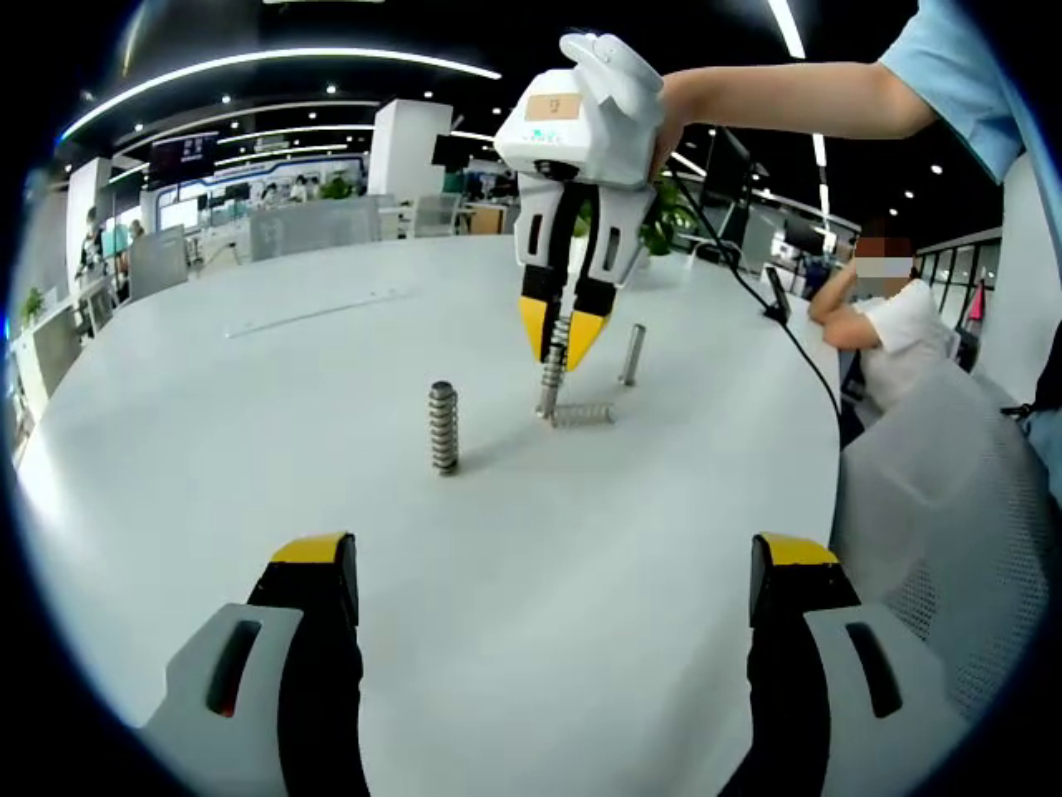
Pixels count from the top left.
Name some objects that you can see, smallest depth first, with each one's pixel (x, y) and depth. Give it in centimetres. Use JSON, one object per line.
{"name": "metal pin", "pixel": [553, 371], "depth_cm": 24.6}
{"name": "metal pin", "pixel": [628, 374], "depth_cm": 32.4}
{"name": "gray office chair", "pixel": [291, 229], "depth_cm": 75.6}
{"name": "black monitor", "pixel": [729, 165], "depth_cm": 142.2}
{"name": "green potted plant", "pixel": [337, 188], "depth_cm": 233.5}
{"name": "gray office chair", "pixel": [433, 215], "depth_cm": 278.0}
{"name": "black monitor", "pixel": [452, 153], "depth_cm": 317.1}
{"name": "black monitor", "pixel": [800, 234], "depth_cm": 376.9}

